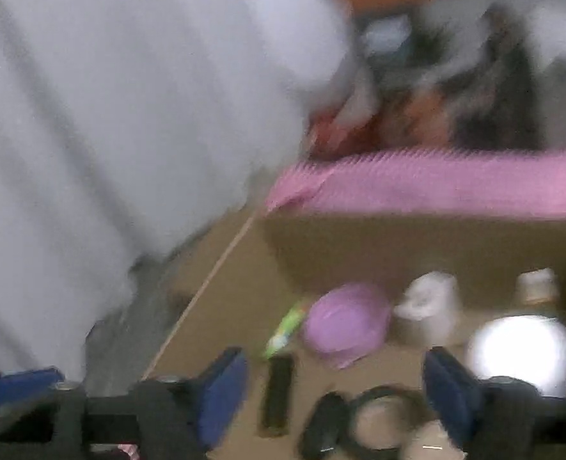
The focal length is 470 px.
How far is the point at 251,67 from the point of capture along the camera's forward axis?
1.395 m

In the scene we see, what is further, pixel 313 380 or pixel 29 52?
pixel 29 52

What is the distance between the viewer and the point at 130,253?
1356 mm

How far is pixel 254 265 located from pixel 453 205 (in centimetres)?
22.5

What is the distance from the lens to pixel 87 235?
120.6cm

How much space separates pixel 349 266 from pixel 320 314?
5.3 cm

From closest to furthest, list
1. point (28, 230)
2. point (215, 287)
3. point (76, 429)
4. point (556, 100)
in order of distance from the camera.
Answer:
point (76, 429) < point (215, 287) < point (28, 230) < point (556, 100)

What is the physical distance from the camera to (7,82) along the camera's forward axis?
95.6 centimetres

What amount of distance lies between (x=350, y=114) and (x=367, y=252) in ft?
3.570

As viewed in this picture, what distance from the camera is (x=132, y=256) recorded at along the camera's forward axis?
53.92 inches

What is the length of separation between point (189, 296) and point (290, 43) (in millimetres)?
847

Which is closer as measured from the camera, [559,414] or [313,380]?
[559,414]

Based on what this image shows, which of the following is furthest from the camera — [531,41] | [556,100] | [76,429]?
[556,100]

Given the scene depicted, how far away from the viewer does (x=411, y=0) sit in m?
0.939

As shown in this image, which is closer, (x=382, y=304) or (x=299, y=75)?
(x=382, y=304)

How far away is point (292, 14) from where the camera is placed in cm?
140.7

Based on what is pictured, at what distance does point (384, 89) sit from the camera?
1.120 meters

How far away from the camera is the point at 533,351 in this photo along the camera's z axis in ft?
0.753

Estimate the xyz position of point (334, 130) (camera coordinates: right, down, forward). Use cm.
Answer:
(14.8, -28.9, 137.8)

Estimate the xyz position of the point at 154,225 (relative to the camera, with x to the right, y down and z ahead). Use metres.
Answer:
(-0.375, -0.014, 1.369)

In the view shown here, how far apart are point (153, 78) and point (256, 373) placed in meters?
1.065

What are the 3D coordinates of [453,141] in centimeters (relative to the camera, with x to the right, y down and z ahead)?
(42.9, -22.7, 115.3)

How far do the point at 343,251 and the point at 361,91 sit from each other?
1.218 metres
